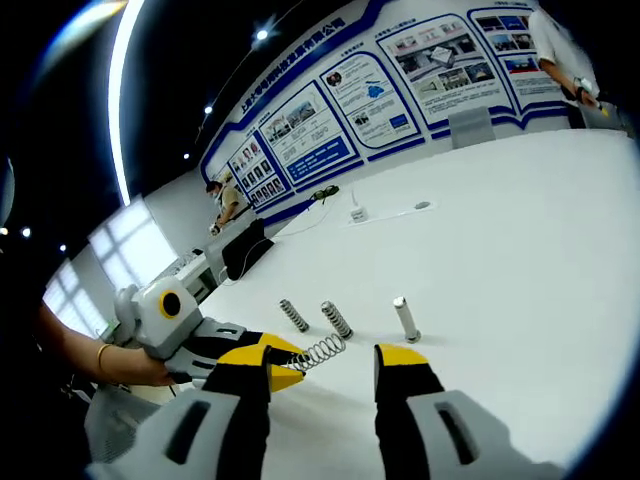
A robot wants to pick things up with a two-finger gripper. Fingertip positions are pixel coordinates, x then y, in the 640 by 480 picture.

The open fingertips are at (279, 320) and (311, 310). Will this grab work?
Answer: Yes

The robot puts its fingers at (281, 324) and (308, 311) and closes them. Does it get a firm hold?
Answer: Yes

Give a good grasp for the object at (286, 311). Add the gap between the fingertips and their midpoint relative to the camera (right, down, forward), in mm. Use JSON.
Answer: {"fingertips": [[282, 325], [307, 307]], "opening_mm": 46, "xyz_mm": [-41, 99, 288]}

